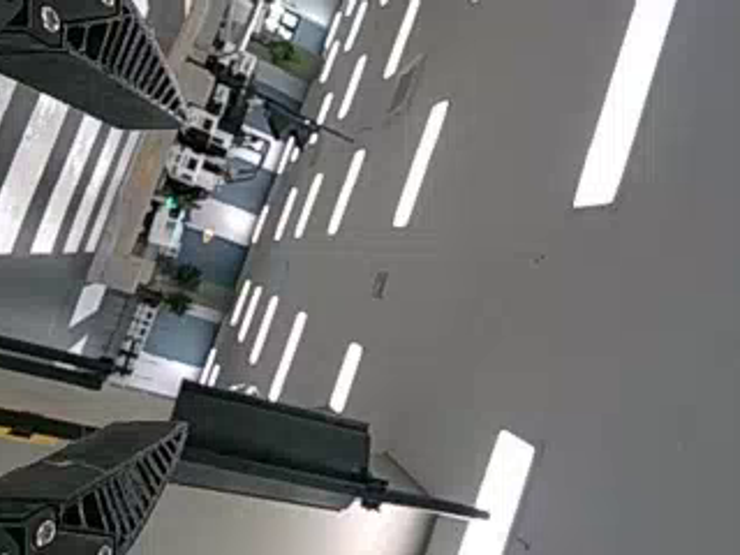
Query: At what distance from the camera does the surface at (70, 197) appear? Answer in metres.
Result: The surface at (70, 197) sits about 4.08 metres away.
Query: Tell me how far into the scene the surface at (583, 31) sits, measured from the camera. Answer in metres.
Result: Estimated at 3.00 metres.
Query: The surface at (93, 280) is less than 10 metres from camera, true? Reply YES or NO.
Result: YES.
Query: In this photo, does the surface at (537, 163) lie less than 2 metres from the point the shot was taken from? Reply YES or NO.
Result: NO.
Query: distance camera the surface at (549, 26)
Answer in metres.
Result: Estimated at 3.39 metres.
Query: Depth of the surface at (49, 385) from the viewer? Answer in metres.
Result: 2.33 metres, roughly.
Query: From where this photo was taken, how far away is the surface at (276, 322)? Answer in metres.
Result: I'd say 8.18 metres.
